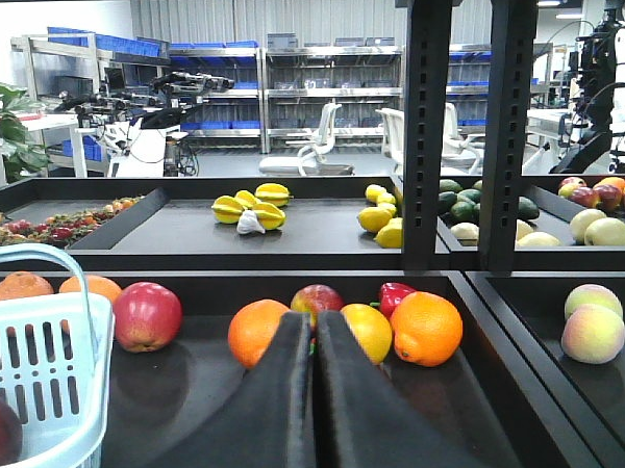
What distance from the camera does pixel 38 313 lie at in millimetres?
527

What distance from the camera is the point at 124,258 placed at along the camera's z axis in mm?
929

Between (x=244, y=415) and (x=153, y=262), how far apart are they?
2.941 feet

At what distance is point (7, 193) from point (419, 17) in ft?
4.266

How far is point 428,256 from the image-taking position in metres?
0.838

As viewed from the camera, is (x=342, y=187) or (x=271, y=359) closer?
(x=271, y=359)

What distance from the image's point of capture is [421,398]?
0.620 m

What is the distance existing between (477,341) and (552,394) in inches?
5.83

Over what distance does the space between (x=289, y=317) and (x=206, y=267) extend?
2.747ft

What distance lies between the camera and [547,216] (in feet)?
4.576

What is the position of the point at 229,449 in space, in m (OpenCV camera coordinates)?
(-0.010, 0.027, 0.066)

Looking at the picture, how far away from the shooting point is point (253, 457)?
0.064 meters

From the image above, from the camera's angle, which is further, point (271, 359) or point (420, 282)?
point (420, 282)

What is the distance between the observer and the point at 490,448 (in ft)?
1.759

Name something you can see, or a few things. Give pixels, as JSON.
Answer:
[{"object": "basket", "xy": [43, 332]}]

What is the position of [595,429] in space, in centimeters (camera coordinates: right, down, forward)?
(24.7, 17.1, 45.8)

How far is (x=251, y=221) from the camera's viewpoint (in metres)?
1.238

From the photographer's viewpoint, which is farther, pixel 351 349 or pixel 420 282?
pixel 420 282
